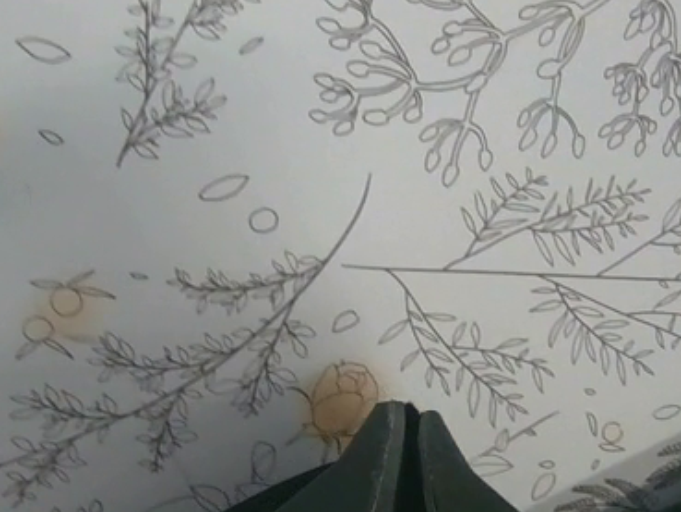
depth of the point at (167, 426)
174 mm or so.

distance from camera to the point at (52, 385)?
It's about 170 mm away.

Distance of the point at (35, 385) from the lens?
Estimated at 170 mm.

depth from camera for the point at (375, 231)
That's 173 mm.

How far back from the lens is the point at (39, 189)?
Its depth is about 165 mm.

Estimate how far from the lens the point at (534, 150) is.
About 174 mm.

